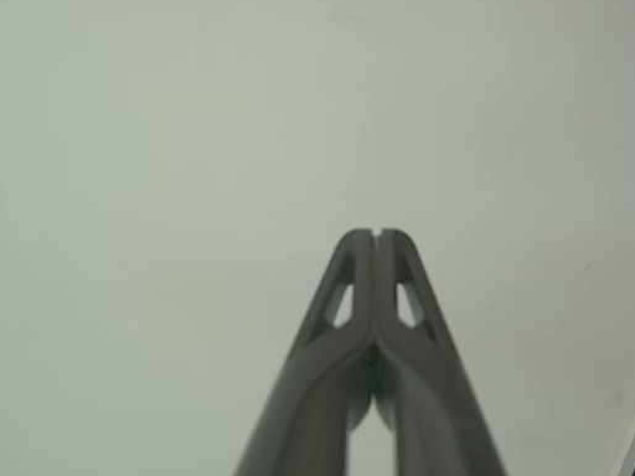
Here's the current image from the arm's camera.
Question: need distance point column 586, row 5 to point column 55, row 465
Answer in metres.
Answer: The distance is about 0.825 m.

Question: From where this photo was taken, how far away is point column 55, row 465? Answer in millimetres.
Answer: Close to 822 mm.

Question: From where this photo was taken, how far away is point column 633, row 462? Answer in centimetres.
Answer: The depth is 77.5 cm.

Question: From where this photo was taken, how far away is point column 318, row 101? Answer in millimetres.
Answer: Somewhere near 563 mm.

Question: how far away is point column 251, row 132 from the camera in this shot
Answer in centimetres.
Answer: Depth: 58.2 cm.

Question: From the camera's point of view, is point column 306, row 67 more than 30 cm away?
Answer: yes

